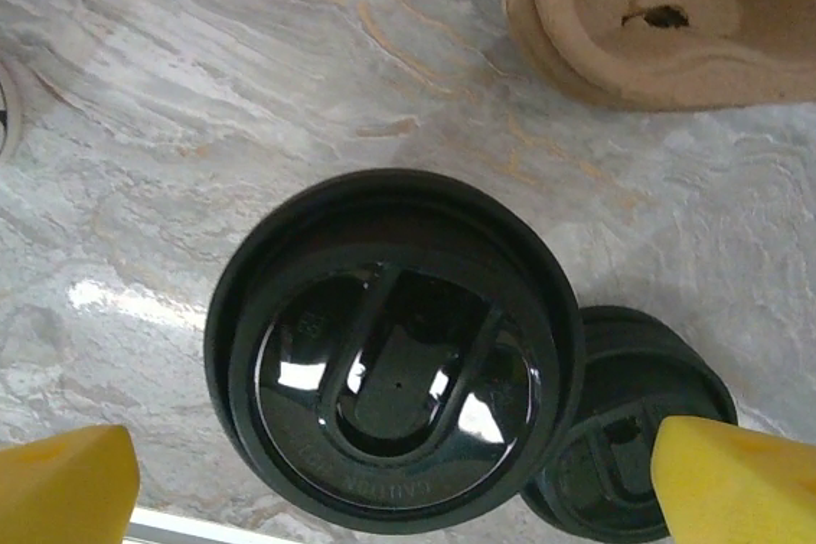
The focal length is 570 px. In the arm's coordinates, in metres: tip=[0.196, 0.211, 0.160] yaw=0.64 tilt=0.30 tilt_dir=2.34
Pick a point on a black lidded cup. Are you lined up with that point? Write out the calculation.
Black lidded cup: pixel (395, 365)
Going straight down, the gripper lands at: (399, 390)
Gap right in the picture: about -0.001 m
Gap up in the picture: about 0.006 m
Picture right, in the arm's axes = (cos(yaw), sin(yaw)) = (cos(0.64), sin(0.64)) = (0.802, 0.597)
Picture up, in the arm's axes = (-sin(yaw), cos(yaw)) = (-0.597, 0.802)
Move = gap right * picture right + gap up * picture up = -0.001 * (0.802, 0.597) + 0.006 * (-0.597, 0.802) = (-0.004, 0.004) m
Target = tip + move = (0.196, 0.211) + (-0.004, 0.004) = (0.192, 0.215) m
Length of the move = sqrt((-0.004)^2 + 0.004^2) = 0.006 m
Lined up (within 0.02 m)? 0.006 < 0.02, so yes
